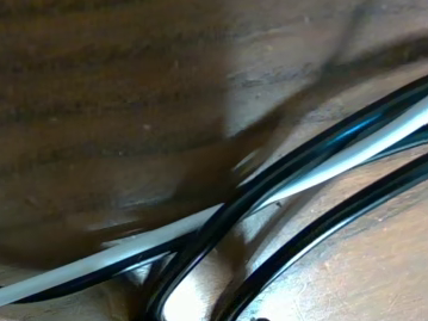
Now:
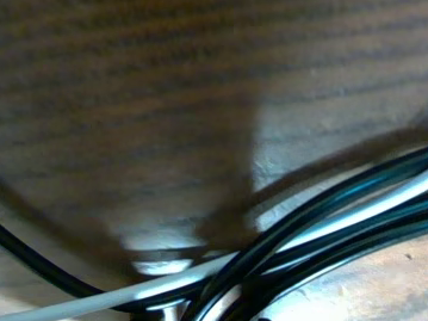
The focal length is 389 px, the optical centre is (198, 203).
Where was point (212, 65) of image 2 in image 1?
out of view
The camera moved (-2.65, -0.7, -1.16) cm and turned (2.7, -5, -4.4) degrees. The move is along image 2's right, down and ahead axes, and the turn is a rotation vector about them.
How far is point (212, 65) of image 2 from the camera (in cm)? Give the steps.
In image 1: out of view, so can't triangulate
Depth by eye: about 6.1 cm
